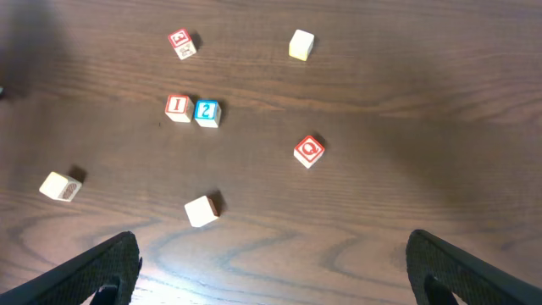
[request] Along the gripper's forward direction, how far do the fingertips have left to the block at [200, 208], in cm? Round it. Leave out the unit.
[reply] 22
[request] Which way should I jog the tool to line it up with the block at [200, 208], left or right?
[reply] left
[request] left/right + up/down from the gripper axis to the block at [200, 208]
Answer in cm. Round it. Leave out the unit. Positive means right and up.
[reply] (-9, -15)
